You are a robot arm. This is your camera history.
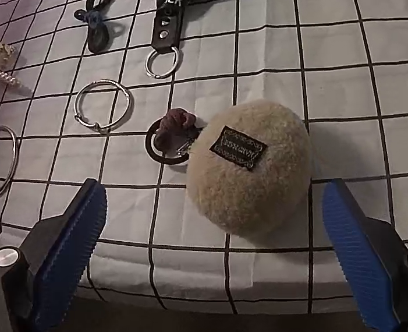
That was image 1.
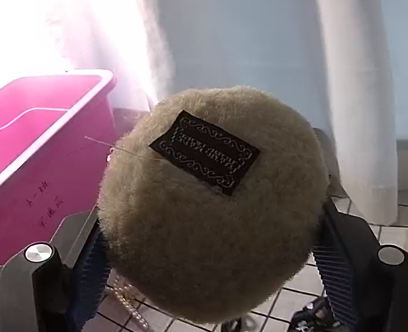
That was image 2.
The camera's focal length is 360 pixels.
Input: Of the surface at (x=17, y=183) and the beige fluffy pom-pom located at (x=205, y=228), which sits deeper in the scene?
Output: the surface at (x=17, y=183)
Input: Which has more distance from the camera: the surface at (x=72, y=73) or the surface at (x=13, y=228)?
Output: the surface at (x=72, y=73)
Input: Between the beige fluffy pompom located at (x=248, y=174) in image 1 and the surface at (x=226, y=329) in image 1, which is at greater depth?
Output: the surface at (x=226, y=329) in image 1
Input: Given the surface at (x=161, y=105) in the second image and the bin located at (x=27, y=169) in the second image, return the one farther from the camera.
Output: the bin located at (x=27, y=169) in the second image
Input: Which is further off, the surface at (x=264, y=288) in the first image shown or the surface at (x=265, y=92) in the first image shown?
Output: the surface at (x=265, y=92) in the first image shown
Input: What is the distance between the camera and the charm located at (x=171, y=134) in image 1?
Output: 0.231 m
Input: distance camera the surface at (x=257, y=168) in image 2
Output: 0.090 m
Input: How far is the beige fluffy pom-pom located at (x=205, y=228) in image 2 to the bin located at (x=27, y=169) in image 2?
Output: 0.315 m
